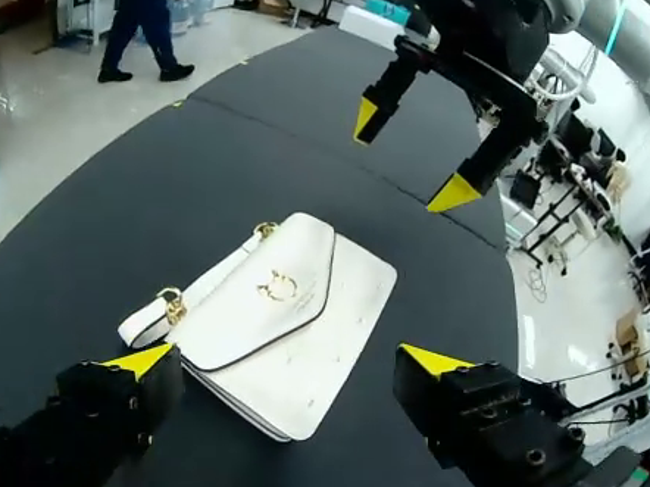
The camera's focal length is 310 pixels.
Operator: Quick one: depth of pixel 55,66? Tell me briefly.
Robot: I'd say 170 centimetres.
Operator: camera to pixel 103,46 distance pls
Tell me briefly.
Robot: Maybe 211 centimetres.
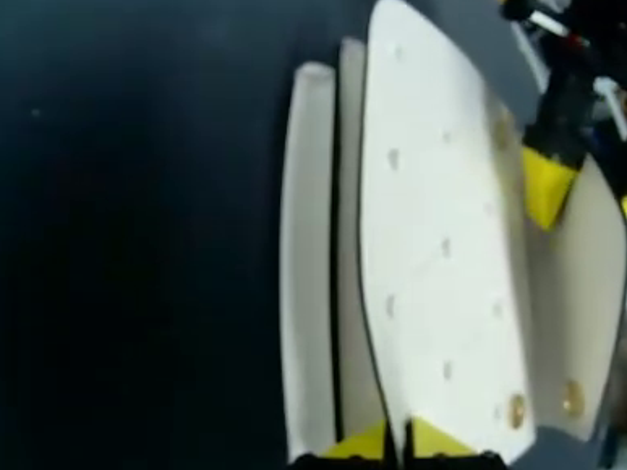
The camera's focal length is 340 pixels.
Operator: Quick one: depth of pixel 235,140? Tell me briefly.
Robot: I'd say 14 centimetres.
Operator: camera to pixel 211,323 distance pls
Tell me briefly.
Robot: Maybe 12 centimetres.
